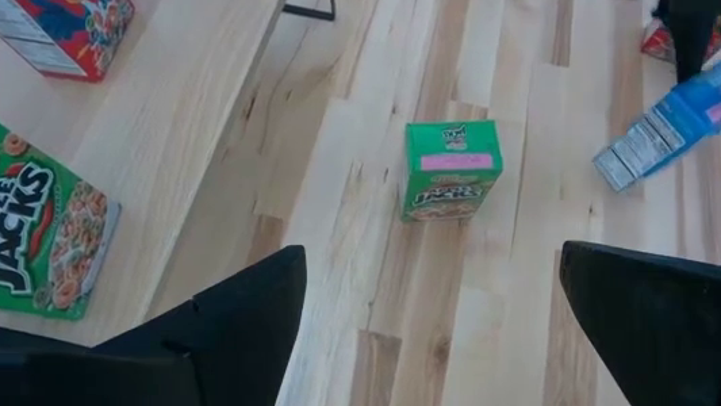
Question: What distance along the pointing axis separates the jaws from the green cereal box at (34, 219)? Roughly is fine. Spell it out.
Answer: Four inches

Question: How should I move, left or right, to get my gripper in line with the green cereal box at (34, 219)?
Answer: Left

